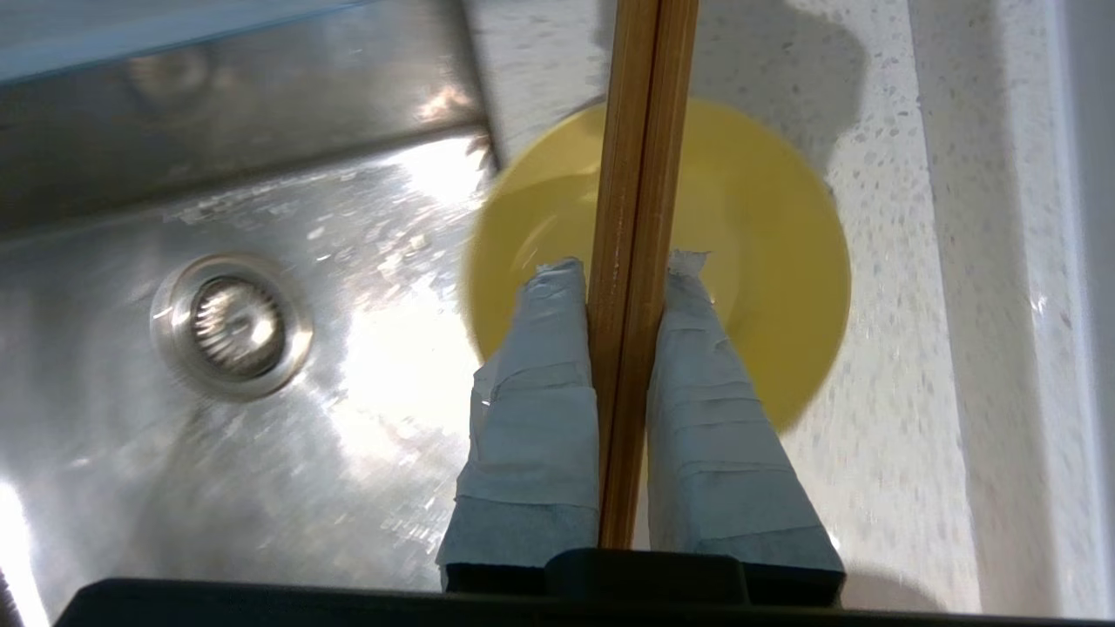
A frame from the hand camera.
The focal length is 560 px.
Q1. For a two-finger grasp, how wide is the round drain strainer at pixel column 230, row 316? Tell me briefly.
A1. Around 4.8 inches across.

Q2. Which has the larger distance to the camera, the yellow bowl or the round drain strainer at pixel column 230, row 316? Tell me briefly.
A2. Looks like the round drain strainer.

